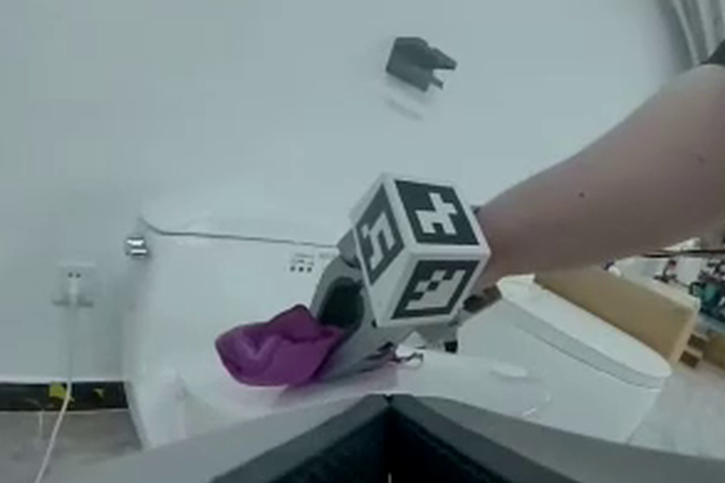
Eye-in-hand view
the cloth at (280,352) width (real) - 6.1 cm
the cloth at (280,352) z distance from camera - 28.8 cm
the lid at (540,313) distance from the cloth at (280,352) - 102.0 cm
